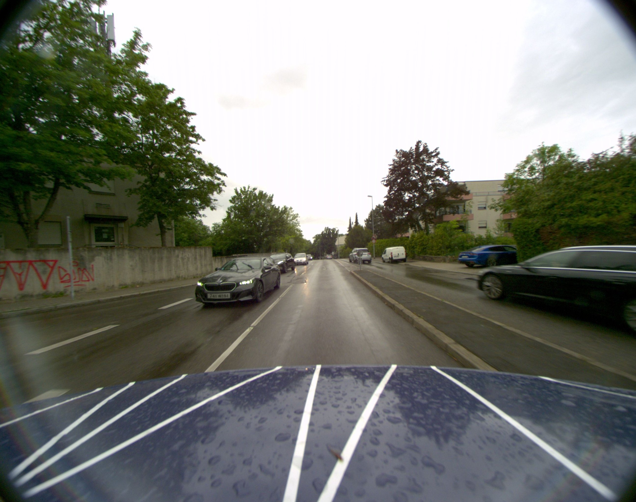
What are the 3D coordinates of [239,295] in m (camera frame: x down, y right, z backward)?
(1.21, -2.30, -6.47)

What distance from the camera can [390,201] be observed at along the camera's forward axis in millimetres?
30520

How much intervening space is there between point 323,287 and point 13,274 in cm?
1154

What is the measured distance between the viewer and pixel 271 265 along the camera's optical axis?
9927mm

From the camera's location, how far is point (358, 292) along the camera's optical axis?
28.3 ft

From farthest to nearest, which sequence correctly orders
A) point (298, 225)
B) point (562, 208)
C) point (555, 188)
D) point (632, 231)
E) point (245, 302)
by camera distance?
1. point (298, 225)
2. point (555, 188)
3. point (562, 208)
4. point (632, 231)
5. point (245, 302)

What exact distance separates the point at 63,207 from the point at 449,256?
93.9ft

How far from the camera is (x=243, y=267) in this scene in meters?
9.33

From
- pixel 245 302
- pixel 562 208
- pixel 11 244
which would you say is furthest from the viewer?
pixel 11 244

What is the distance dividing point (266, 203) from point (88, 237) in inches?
900

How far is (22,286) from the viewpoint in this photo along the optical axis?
8.30 m

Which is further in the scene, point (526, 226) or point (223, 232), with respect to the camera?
point (223, 232)

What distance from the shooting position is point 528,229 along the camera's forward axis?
11.1 metres

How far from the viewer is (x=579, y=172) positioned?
1048 cm

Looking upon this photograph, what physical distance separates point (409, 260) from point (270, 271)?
21.2m

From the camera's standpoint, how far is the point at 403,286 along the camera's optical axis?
9.51 meters

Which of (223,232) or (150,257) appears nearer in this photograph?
(150,257)

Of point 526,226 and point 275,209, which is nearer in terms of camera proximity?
point 526,226

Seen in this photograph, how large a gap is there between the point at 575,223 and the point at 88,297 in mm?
20493

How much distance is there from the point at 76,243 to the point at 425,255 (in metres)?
28.0

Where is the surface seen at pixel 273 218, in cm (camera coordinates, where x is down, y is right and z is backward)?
(-547, -724, -3508)

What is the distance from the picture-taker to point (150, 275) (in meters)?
12.4

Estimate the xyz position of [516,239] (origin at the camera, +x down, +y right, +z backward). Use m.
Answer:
(-0.76, 10.60, -12.00)
